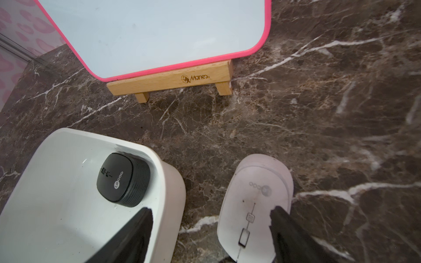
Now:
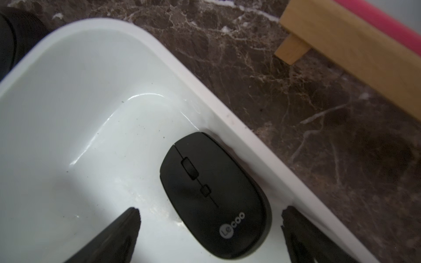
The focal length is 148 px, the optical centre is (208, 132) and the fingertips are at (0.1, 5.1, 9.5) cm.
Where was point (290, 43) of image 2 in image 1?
[139, 95]
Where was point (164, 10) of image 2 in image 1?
[96, 118]
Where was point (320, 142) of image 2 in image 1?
[170, 122]
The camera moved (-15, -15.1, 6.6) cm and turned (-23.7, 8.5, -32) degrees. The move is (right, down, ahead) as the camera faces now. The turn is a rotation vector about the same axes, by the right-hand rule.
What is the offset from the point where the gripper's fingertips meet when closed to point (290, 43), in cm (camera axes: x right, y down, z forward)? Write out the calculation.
Same point in image 1: (139, 95)
Lens distortion: small
With the camera's turn undone = (139, 95) rotated by (23.7, -8.5, 32) degrees = (149, -43)
Disparity in x = 149 - 290 = -141 px
Pixels from centre = 149 - 208 = -59 px
Depth = (focal length * move right - pixels from centre * move ahead) / disparity = (148 * (-15) - (-59) * 6.6) / (-141) = (-2220 - (-389.4)) / (-141) = -1830.6 / (-141) = 13.0 cm
Right of the camera ≈ 7.3 cm
Down from the camera ≈ -7.3 cm
Offset = (right, down, depth) - fingertips = (7.3, -7.3, 13.0) - (0.1, 5.1, 9.5) = (7.2, -12.4, 3.5) cm
Between the fingers? no
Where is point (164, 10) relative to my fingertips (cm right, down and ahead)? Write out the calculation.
Same point in image 1: (96, 118)
Lens distortion: small
With the camera's turn undone = (96, 118) rotated by (23.7, -8.5, 32) degrees = (77, -52)
Disparity in x = 77 - 164 = -87 px
Pixels from centre = 77 - 208 = -131 px
Depth = (focal length * move right - pixels from centre * move ahead) / disparity = (148 * (-15) - (-131) * 6.6) / (-87) = (-2220 - (-864.6)) / (-87) = -1355.4 / (-87) = 15.6 cm
Right of the camera ≈ -4.6 cm
Down from the camera ≈ -12.1 cm
Offset = (right, down, depth) - fingertips = (-4.6, -12.1, 15.6) - (0.1, 5.1, 9.5) = (-4.7, -17.2, 6.1) cm
Between the fingers? no
